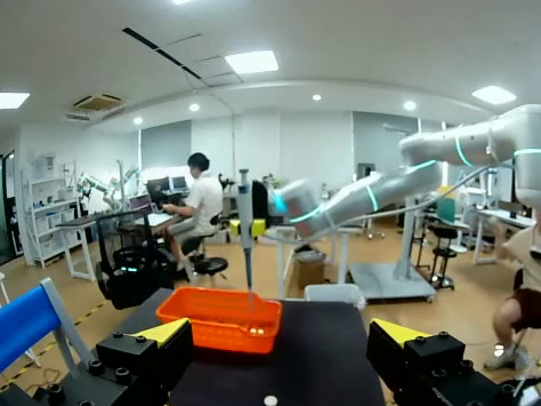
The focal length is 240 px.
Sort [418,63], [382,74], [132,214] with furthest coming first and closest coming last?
[382,74] > [418,63] > [132,214]

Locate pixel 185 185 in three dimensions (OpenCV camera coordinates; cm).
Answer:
(-208.3, -45.3, 570.5)

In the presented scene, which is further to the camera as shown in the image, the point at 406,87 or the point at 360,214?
the point at 406,87

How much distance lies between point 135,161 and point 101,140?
1387 mm

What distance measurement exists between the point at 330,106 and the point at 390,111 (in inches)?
53.85

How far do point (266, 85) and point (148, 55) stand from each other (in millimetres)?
1908

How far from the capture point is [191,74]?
10.060ft

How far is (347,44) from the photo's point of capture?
2247mm

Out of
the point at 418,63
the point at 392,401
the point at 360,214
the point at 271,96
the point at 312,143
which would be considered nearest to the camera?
the point at 360,214

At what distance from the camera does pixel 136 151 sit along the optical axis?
591.8cm

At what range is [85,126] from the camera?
13.167 ft

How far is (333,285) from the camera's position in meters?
1.77

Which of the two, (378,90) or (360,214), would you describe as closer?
(360,214)

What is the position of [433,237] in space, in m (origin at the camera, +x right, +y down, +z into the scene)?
(2.957, 0.543, 3.665)

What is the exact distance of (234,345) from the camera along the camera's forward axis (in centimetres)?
47.3

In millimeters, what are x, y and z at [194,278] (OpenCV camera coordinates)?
(-890, 859, 2624)

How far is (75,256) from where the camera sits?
3192 mm

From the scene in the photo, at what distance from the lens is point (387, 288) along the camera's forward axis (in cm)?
197.0

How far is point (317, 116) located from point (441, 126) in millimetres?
3139

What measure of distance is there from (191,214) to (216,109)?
322.3 centimetres

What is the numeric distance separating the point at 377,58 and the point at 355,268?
8.630ft

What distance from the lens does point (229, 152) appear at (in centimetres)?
550.5

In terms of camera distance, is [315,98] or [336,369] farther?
[315,98]
